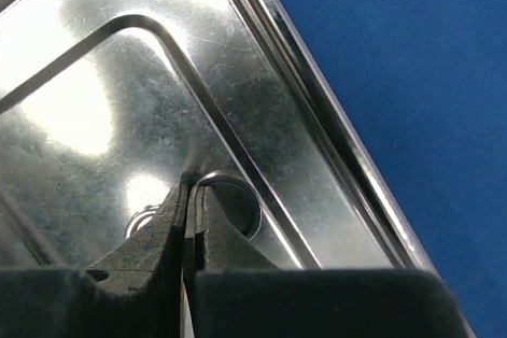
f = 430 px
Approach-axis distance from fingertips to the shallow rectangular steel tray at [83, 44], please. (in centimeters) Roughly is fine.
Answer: 4cm.
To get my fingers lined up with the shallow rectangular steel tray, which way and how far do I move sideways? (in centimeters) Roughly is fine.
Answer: 4cm left.
